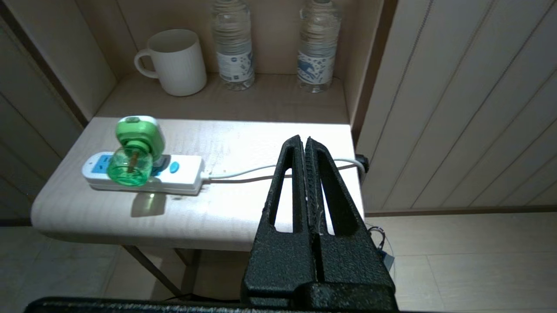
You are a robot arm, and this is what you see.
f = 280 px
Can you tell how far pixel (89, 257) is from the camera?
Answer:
approximately 1070 millimeters
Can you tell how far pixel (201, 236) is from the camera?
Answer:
approximately 362 millimeters
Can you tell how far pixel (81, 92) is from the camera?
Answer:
approximately 465 millimeters
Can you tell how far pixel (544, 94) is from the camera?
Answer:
approximately 671 millimeters
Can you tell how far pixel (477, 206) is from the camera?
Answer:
approximately 1093 millimeters
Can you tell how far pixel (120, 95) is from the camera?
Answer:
approximately 537 millimeters
